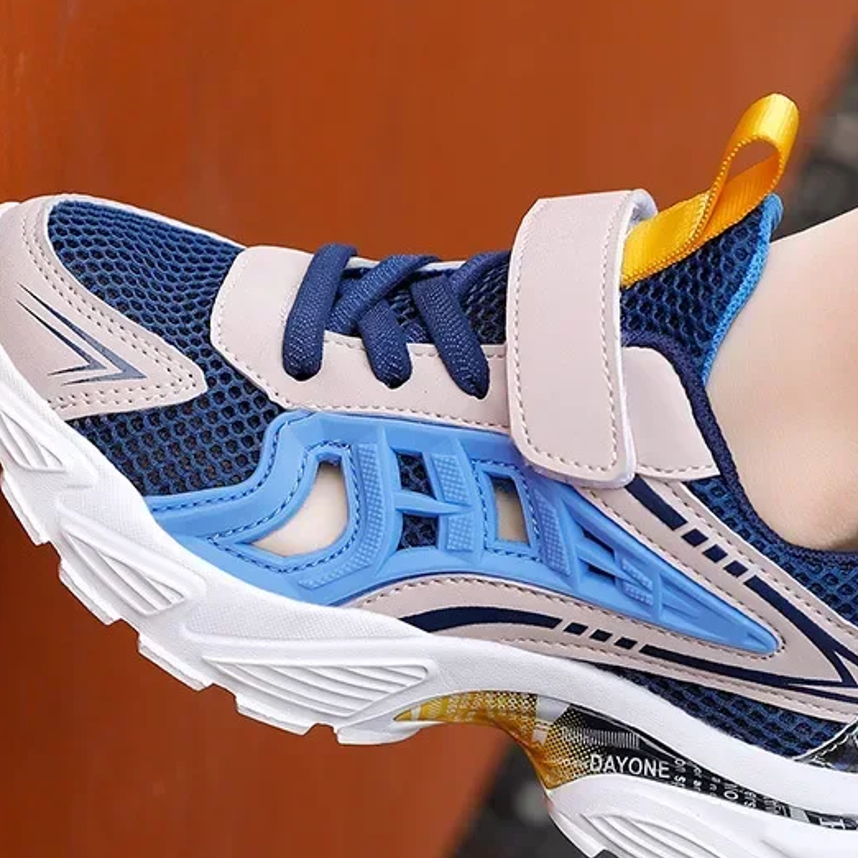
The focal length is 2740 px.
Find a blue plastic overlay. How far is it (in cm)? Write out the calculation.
Position in the image: (452, 516)
Opposite edges: (152, 497), (773, 640)
Size in the image = sqrt((773 - 152)^2 + (640 - 497)^2) = 637 px
Real size: about 12.7 cm
Distance from the camera = focal length * real size / size in the image = 2740 * 12.7 / 637 = 54.6 cm
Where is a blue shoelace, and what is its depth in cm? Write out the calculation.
Position in the image: (378, 318)
Opposite edges: (291, 309), (469, 319)
Size in the image = sqrt((469 - 291)^2 + (319 - 309)^2) = 178 px
Real size: about 3.6 cm
Distance from the camera = focal length * real size / size in the image = 2740 * 3.6 / 178 = 55.4 cm
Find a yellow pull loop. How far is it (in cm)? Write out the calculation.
Position in the image: (719, 194)
Opposite edges: (625, 285), (798, 109)
Size in the image = sqrt((798 - 625)^2 + (285 - 109)^2) = 247 px
Real size: about 4.8 cm
Distance from the camera = focal length * real size / size in the image = 2740 * 4.8 / 247 = 53.2 cm
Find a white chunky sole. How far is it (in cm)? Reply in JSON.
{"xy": [400, 673], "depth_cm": 55.2}
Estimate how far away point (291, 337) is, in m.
0.55
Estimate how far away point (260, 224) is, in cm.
65.3
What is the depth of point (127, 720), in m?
0.64
